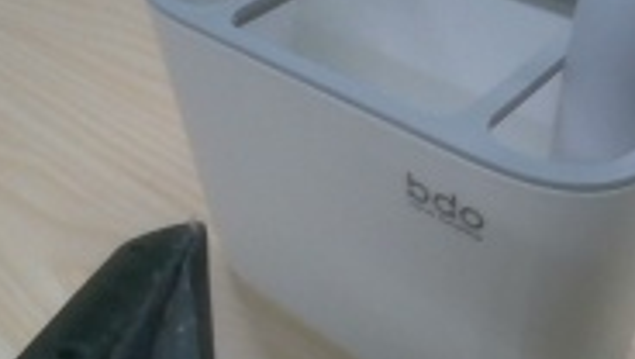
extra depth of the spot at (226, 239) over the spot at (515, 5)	2.1in.
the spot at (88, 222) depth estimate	12.2in.
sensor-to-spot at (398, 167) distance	6.5in.
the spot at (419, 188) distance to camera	6.4in.
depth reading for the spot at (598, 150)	6.5in.
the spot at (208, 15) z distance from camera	7.7in.
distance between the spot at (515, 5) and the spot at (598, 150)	2.5in.
